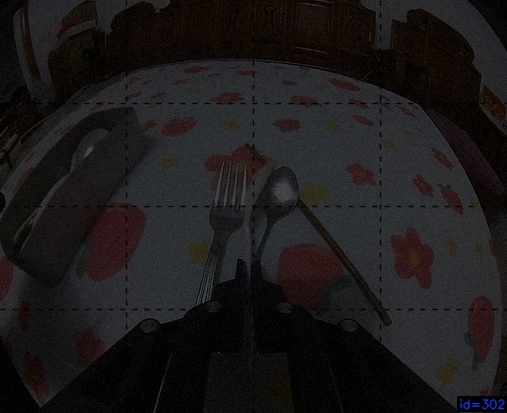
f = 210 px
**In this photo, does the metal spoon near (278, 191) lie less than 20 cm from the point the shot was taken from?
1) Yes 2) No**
1

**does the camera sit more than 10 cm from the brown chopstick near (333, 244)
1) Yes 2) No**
1

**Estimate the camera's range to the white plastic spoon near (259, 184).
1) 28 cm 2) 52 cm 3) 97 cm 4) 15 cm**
4

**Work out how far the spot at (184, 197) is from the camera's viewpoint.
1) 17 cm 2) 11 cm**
1

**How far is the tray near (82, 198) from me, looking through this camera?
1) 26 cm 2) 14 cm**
2

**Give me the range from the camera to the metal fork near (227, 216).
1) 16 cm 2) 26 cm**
1

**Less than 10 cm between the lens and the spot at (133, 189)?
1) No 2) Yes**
1

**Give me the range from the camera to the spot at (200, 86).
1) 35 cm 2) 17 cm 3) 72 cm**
1

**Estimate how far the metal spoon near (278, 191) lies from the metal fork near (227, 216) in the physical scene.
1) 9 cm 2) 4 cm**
2

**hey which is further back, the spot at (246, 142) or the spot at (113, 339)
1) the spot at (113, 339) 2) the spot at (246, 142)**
2

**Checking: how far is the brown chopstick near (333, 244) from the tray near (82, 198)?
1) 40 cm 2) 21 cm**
2

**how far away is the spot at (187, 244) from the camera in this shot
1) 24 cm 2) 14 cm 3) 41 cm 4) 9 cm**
2

